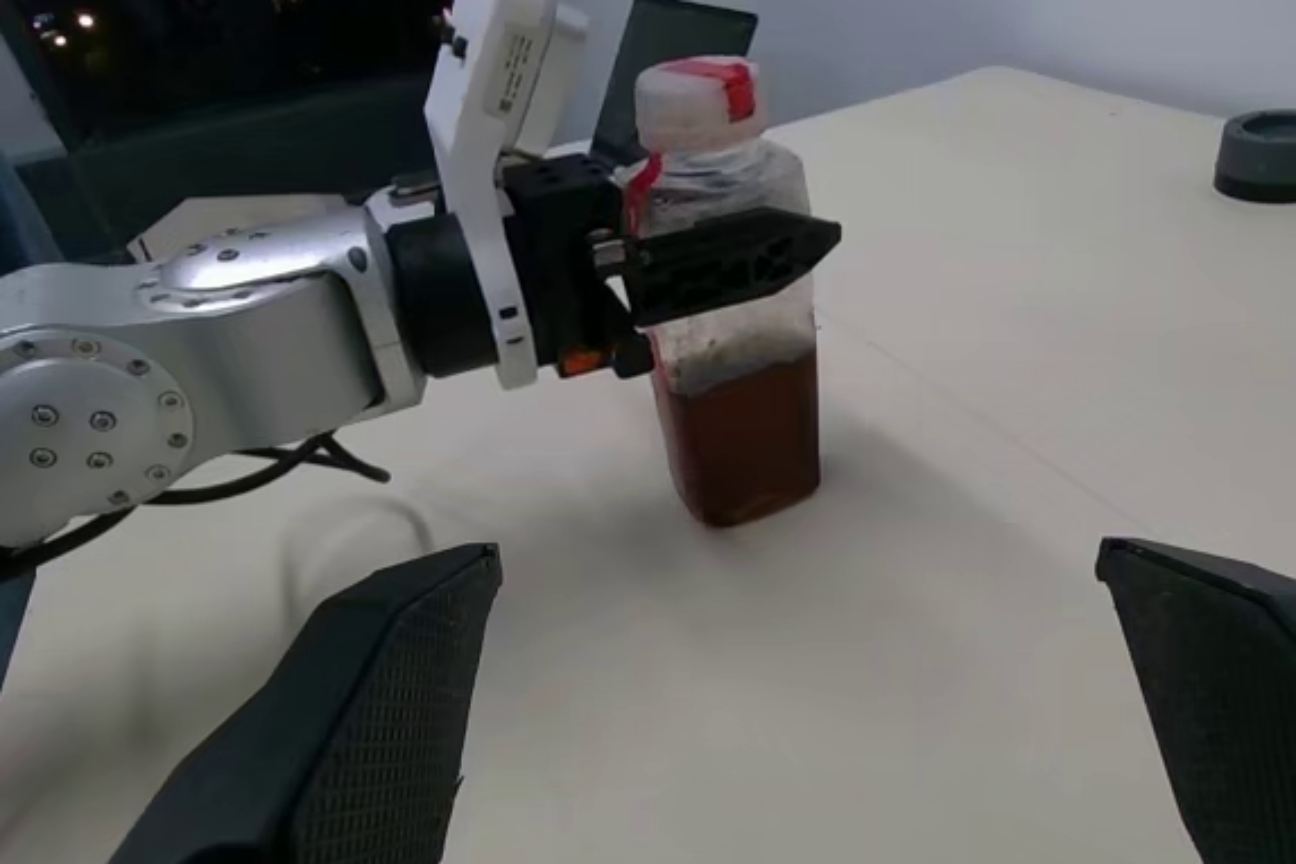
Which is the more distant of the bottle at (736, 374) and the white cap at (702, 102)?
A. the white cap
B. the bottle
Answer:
B.
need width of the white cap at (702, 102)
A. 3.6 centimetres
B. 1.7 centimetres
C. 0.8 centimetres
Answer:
A.
